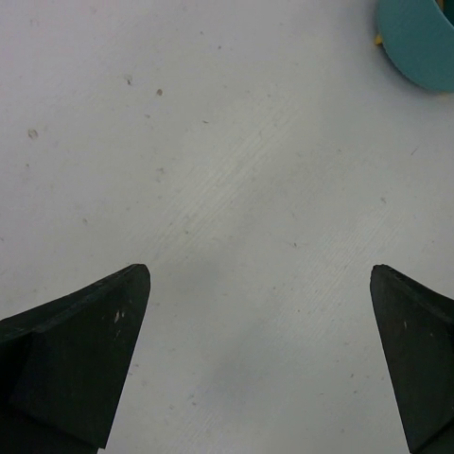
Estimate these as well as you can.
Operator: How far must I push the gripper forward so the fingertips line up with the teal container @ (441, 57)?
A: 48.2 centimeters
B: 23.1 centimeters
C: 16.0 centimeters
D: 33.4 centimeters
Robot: B
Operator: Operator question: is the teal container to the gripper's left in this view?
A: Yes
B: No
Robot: B
